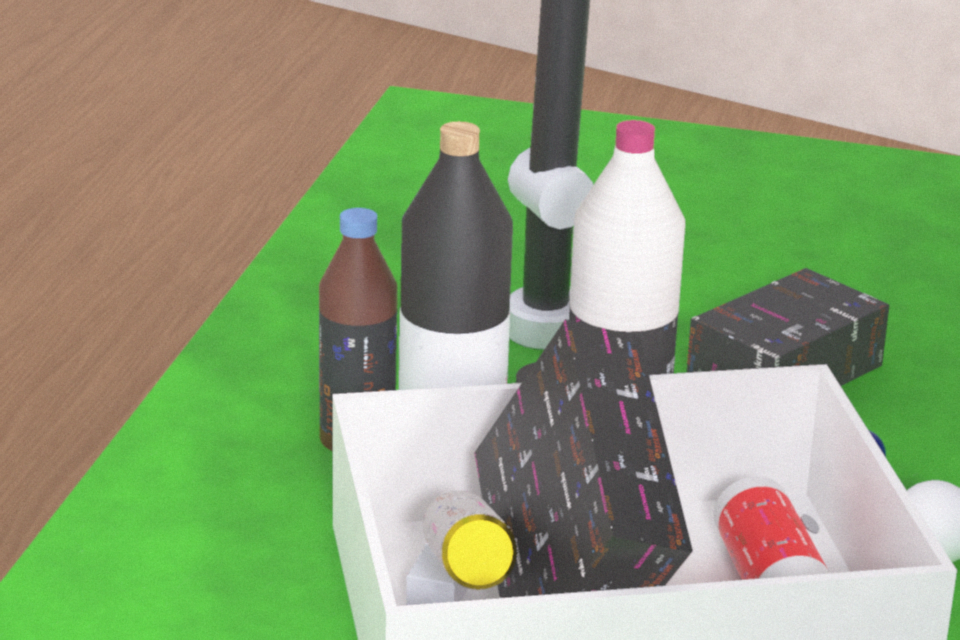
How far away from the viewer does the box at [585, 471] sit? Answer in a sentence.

It's about 1.64m away.

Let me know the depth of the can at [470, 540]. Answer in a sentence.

That's 1.62m.

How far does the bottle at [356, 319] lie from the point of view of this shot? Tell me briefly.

1.92m from the camera.

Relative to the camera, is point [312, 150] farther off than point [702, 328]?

Yes.

